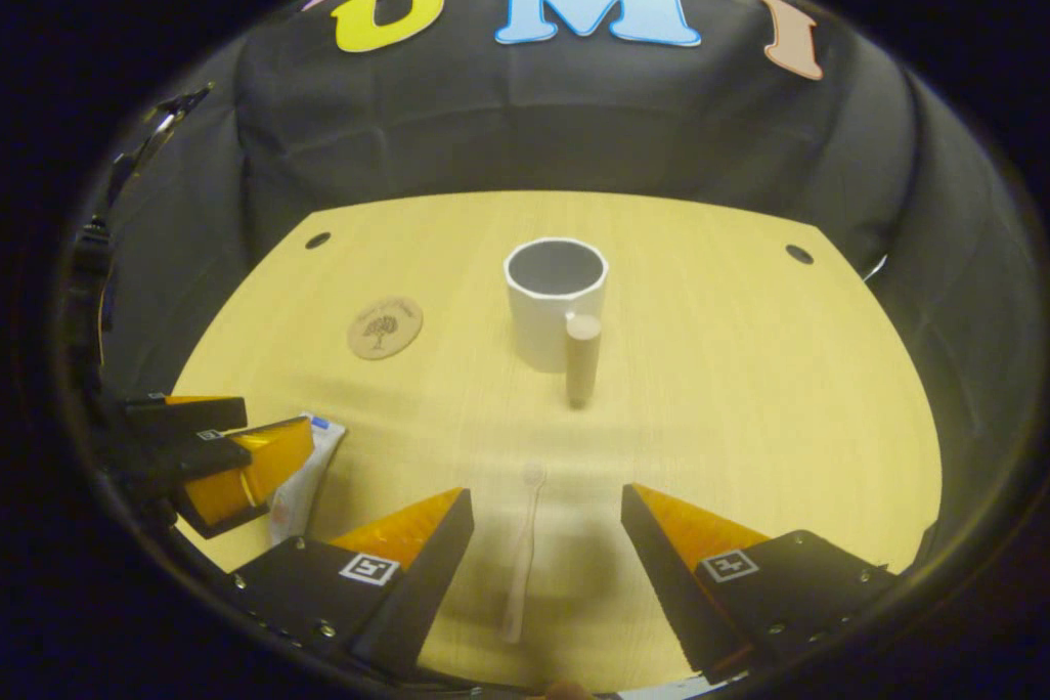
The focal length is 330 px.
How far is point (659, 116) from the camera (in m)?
0.43
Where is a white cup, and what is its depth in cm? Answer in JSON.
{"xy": [557, 268], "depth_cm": 29.1}
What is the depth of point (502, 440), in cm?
25.4
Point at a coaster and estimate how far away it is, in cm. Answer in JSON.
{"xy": [389, 322], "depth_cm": 33.7}
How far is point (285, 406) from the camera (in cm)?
25.7
